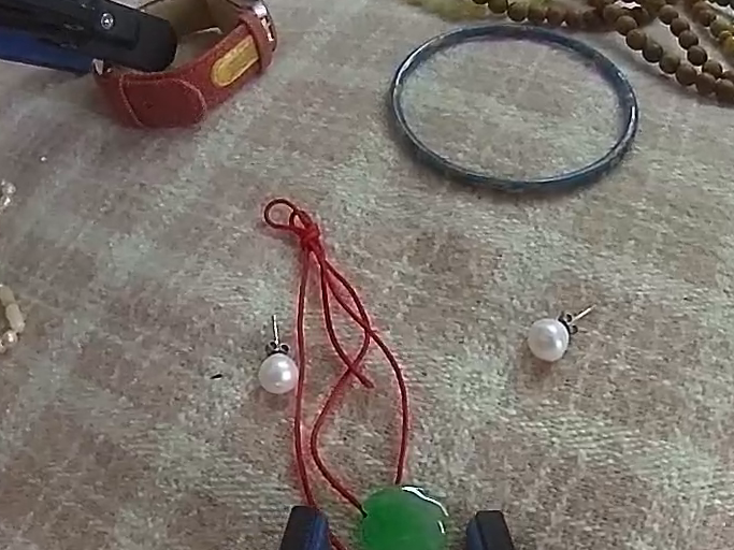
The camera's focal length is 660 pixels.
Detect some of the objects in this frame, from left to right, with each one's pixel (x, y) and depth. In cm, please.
- pearl earring: [277, 374]; 13.7 cm
- pearl earring: [547, 338]; 13.4 cm

